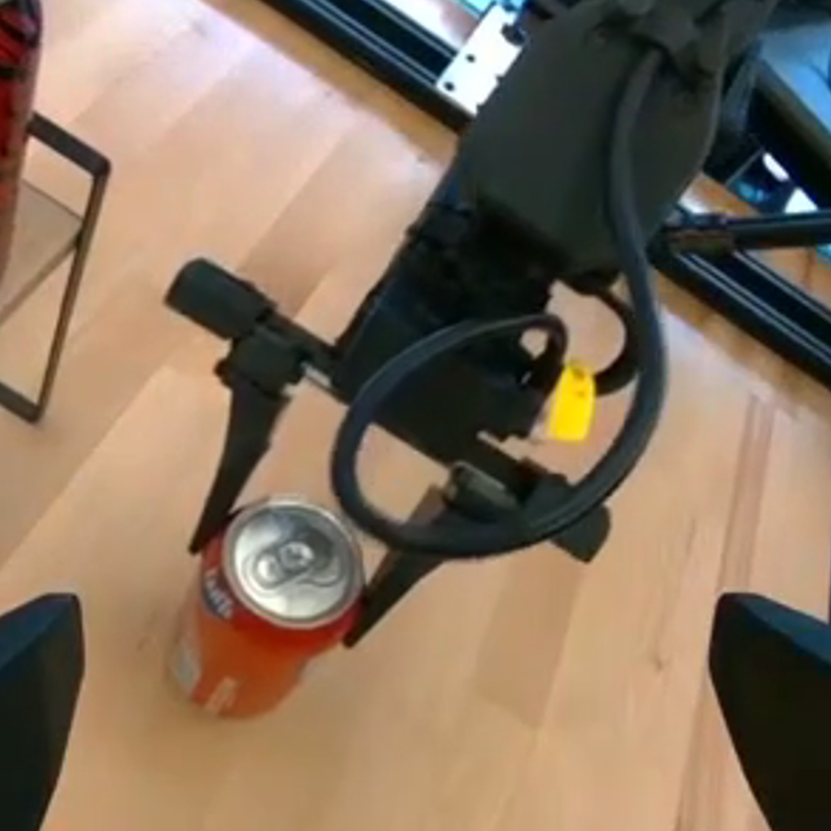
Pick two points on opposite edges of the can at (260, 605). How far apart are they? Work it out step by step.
Real size ≈ 5.7 cm
Endpoints: (205, 550), (313, 658)
Size in the image = √((313 − 205)² + (658 − 550)²) = 153 px
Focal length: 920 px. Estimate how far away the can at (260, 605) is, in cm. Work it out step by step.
Distance from the camera = focal length × real size / size in the image = 920 × 5.7 / 153 = 34.3 cm
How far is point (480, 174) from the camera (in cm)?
25.5
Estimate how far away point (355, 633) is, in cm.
35.7
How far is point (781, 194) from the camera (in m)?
0.901
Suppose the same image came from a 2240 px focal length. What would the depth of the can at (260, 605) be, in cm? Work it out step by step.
Distance from the camera = focal length × real size / size in the image = 2240 × 5.7 / 153 = 83.5 cm
